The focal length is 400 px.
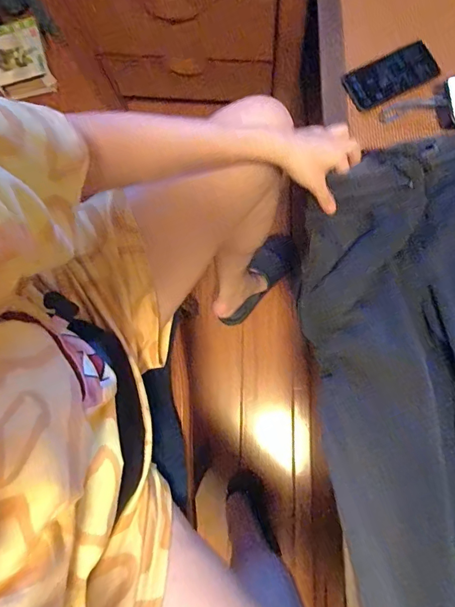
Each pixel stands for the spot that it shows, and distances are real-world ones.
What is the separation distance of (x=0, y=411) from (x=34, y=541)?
0.316 ft

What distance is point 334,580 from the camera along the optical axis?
762 millimetres

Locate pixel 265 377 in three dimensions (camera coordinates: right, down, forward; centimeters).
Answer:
(10.4, 17.0, 100.1)

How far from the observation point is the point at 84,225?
17.68 inches

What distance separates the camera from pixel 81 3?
74.1 centimetres

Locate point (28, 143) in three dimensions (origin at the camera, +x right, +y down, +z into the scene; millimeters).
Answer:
(-127, -107, 260)

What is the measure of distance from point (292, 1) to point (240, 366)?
2.612 ft

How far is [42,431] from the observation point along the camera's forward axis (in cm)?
25.3

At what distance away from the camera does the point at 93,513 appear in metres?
0.333

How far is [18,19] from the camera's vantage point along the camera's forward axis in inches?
43.16

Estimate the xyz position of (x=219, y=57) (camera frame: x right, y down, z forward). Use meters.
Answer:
(-0.013, -0.570, 0.855)

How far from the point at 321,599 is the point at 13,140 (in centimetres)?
85.9

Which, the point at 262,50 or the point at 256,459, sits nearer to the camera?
the point at 262,50

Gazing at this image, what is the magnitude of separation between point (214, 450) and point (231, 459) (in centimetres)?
4.5

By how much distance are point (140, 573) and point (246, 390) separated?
0.588m

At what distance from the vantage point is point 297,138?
1.470 ft

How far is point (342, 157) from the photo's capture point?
0.479 metres

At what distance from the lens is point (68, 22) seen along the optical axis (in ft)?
2.597

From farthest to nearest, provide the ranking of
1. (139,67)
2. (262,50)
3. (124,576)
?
(139,67), (262,50), (124,576)

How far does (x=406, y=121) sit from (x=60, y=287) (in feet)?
1.853

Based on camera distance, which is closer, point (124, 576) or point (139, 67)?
point (124, 576)

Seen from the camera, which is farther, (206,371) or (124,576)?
(206,371)

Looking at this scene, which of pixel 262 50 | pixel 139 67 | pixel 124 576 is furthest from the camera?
pixel 139 67
